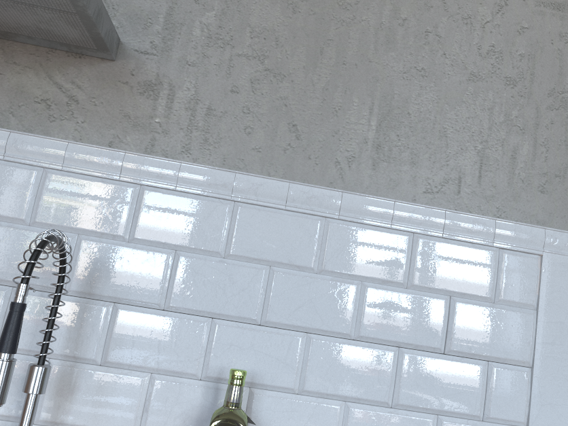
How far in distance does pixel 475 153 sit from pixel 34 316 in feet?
3.20

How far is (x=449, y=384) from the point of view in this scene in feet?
3.96

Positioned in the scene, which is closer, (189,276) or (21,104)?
(189,276)

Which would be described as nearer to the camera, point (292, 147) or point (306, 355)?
point (306, 355)

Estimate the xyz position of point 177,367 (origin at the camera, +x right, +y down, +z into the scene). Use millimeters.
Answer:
(-203, 297, 1185)

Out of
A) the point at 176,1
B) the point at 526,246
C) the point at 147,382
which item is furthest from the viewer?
the point at 176,1

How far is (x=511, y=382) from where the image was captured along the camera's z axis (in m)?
1.22

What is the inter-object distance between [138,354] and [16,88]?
610mm

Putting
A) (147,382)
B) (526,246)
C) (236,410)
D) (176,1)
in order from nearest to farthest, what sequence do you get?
1. (236,410)
2. (147,382)
3. (526,246)
4. (176,1)

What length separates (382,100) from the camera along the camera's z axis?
52.8 inches

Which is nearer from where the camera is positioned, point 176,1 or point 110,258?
point 110,258

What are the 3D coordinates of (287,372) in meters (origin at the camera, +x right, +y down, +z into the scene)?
(0.01, 0.31, 1.19)

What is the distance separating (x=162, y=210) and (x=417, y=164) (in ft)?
1.83

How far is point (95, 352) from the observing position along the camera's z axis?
46.5 inches

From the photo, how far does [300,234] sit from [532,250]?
1.65ft

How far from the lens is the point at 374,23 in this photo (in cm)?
137

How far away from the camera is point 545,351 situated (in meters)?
1.23

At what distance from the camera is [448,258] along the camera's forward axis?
4.10ft

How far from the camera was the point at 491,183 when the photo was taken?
1.33 meters

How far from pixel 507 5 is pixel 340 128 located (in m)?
0.52

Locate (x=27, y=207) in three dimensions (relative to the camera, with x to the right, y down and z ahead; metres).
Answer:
(-0.50, -0.01, 1.22)

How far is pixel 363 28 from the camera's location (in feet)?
4.48

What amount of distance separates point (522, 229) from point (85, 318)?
2.99 feet
